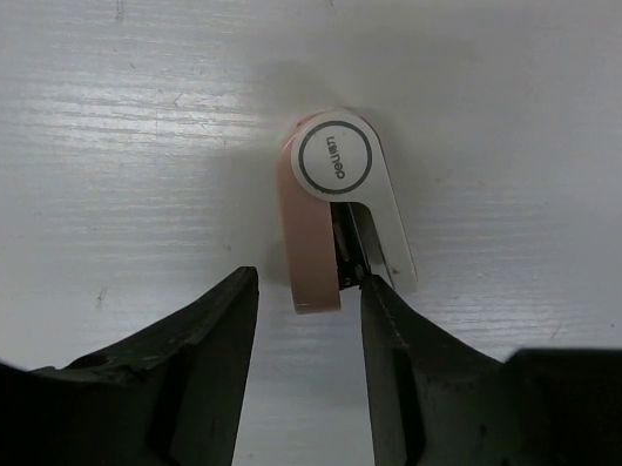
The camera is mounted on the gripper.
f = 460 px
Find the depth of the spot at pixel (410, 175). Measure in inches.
About 6.4 in.
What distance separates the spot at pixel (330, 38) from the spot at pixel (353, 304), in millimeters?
About 94 mm.
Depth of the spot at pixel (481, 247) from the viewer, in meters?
About 0.170 m.
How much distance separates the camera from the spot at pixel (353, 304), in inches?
About 6.8 in.
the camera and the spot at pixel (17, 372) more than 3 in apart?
No.
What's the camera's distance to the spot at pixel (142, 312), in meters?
About 0.170 m.
